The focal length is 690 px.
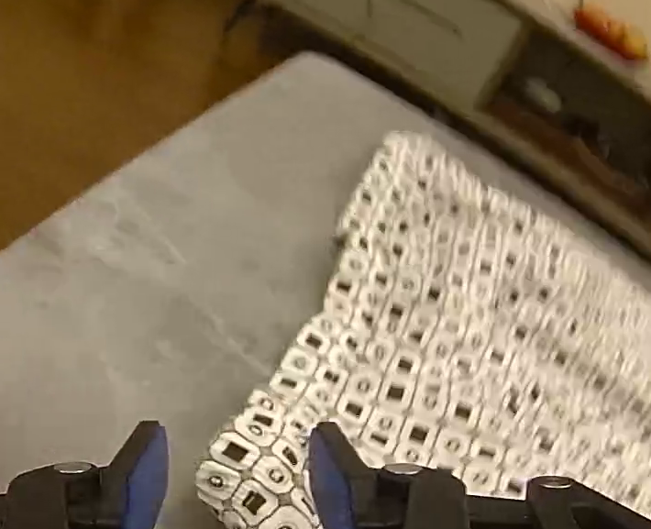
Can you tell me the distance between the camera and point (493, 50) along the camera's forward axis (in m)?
1.475

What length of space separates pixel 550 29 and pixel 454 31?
0.729 ft

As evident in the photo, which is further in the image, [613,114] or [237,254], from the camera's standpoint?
[613,114]

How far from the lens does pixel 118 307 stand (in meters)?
0.265

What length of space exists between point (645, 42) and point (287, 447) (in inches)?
66.89

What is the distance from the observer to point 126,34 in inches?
59.23

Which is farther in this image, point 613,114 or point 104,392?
point 613,114

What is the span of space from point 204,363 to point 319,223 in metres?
0.125

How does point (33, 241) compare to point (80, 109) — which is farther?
point (80, 109)

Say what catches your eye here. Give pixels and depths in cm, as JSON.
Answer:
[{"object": "grey table", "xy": [86, 275], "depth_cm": 27.0}]

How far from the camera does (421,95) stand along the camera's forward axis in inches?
64.19

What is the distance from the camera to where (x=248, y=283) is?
0.306 m

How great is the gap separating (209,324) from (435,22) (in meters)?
1.373

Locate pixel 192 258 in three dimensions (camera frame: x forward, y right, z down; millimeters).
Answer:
(304, -60, -3)

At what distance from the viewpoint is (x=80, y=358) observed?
0.785 feet

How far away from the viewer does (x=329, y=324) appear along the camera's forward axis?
294 millimetres

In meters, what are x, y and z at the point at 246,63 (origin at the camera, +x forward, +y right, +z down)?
(1.620, -0.186, -0.492)

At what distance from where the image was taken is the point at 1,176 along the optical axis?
1.003 metres
